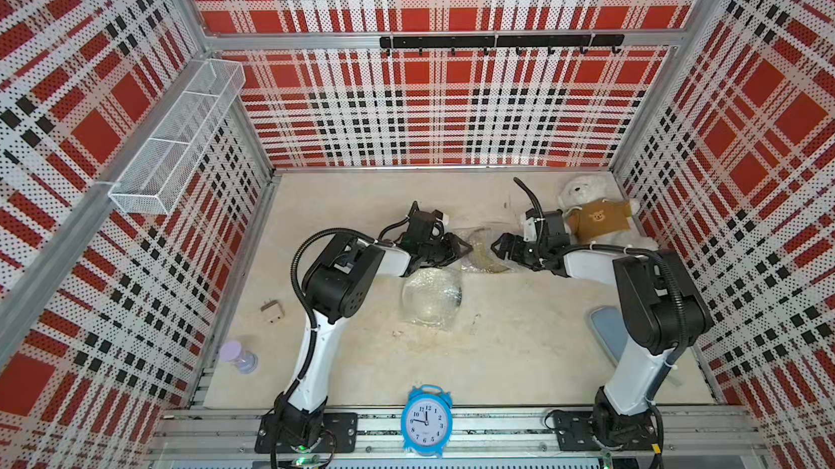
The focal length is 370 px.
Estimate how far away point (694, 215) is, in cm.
92.0
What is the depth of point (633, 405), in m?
0.62
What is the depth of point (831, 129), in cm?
60.7
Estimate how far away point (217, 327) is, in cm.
93.5
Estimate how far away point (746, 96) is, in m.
0.77
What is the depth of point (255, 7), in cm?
86.9
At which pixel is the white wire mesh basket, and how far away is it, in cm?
(151, 183), 69.4 cm
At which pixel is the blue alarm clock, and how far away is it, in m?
(427, 411), 0.752 m
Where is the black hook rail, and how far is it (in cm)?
(583, 42), 90.3 cm
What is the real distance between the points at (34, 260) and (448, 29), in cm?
88.8
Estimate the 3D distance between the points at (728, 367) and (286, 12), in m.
1.30
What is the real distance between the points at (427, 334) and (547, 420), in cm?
30.6
